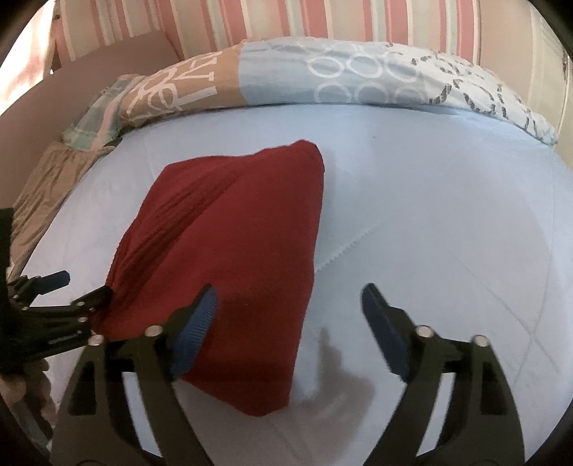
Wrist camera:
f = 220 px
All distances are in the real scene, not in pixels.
Between the spot at (248, 144) and the spot at (438, 221), how far is it?
34.0 cm.
Between the spot at (440, 175) and the spot at (397, 199), how far is it?
10.7 cm.
Between the spot at (439, 272) and the spot at (244, 265), how far is it?
18.9 cm.
the spot at (440, 175) or the spot at (248, 144) nearer to camera
The spot at (440, 175).
Give the depth of the spot at (244, 265) relative to the camera.
14.9 cm.
Who's closer to the camera, the spot at (397, 199) or the spot at (439, 272)?
The spot at (439, 272).
